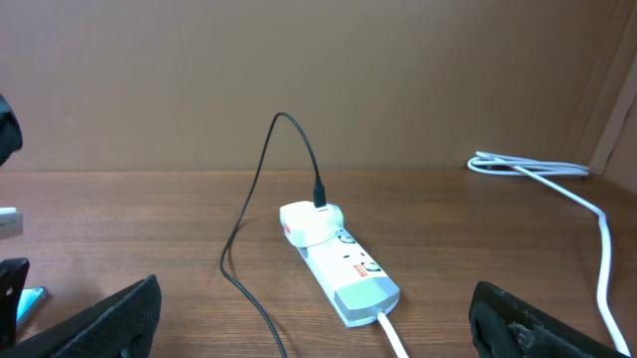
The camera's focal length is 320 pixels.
### If you measured straight from the surface at column 307, row 111 to the surface at column 331, row 250 with a ruler, what would you get, in cm?
31.5 cm

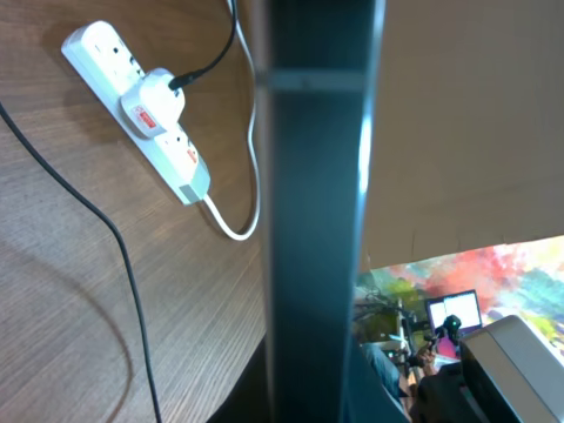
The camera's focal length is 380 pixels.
### If you measured straight from the surface at column 552, row 388 to the surface at column 69, row 94 with a ruler, what would you get, in cm?
39.0 cm

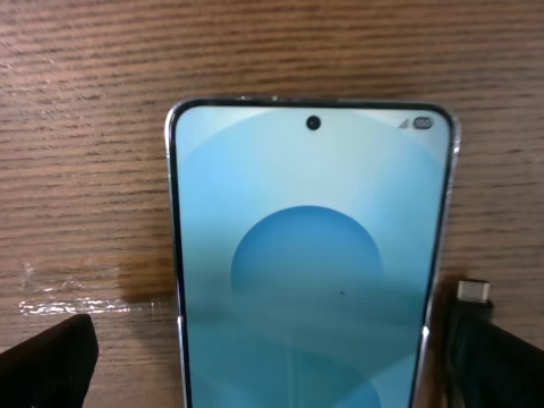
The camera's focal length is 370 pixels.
### If you measured straight from the surface at column 329, row 359 to the surface at column 74, row 333 with a ruler, what would you get, in cm?
6.8 cm

